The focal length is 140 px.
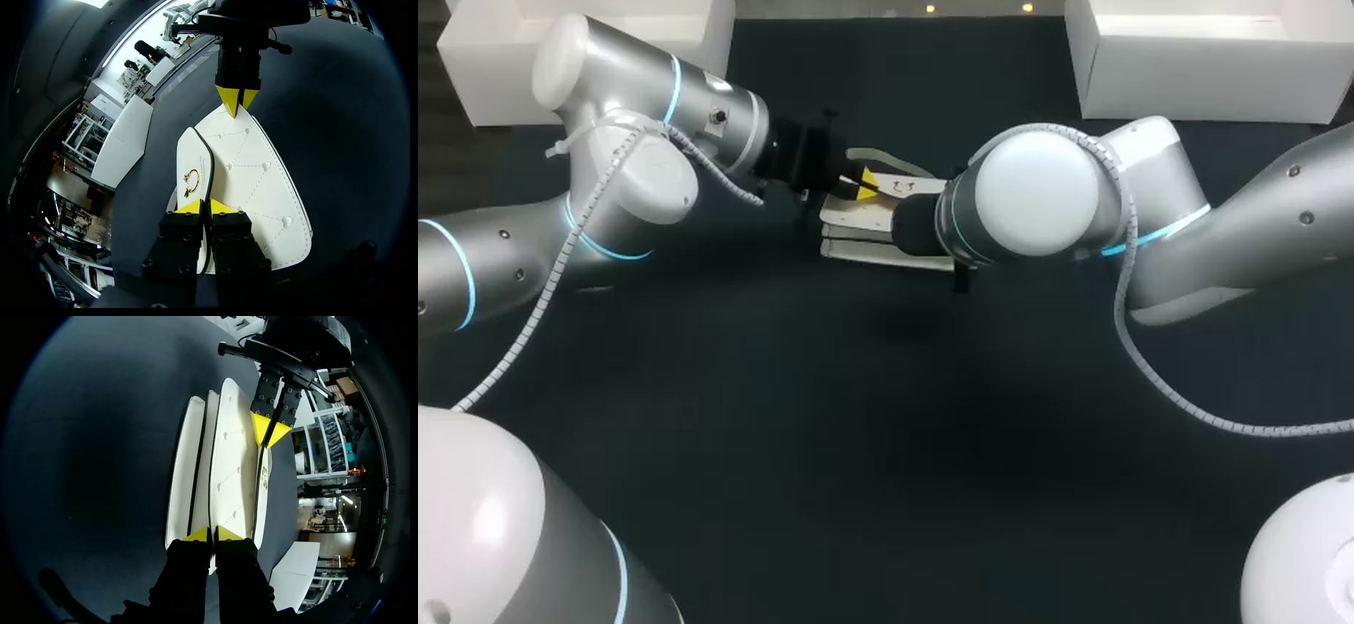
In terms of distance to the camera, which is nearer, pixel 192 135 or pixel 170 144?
pixel 192 135

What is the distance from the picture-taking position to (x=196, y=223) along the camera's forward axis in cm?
7.5

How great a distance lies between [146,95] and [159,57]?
157.2 centimetres

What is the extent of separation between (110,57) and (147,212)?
20.608 ft

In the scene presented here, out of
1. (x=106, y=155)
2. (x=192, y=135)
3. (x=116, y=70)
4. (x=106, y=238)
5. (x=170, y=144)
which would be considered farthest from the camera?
(x=116, y=70)

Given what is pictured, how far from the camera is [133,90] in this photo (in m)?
4.741

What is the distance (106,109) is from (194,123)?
540.0 cm

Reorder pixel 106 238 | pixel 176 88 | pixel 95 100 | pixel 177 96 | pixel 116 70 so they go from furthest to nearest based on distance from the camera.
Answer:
pixel 116 70, pixel 95 100, pixel 106 238, pixel 176 88, pixel 177 96

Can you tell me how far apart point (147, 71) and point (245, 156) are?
5.913 metres

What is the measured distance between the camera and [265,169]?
10.9 centimetres

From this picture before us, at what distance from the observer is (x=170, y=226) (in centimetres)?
7.3

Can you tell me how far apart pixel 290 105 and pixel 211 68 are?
0.424m

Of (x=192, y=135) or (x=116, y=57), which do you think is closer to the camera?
(x=192, y=135)

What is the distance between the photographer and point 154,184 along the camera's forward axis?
324 mm

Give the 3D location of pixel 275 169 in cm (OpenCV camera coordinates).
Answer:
(5.9, 1.3, 10.2)

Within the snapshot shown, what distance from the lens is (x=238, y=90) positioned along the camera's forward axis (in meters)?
0.148

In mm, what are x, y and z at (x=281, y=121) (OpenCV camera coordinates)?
(119, -48, 180)

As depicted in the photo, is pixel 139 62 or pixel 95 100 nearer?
pixel 95 100

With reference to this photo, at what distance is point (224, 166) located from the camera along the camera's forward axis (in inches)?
5.88

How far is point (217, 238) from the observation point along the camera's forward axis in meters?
0.066

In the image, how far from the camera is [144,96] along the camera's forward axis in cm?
472.1

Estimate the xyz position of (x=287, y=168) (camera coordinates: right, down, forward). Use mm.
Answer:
(103, 19, 147)

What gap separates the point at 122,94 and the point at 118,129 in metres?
5.939
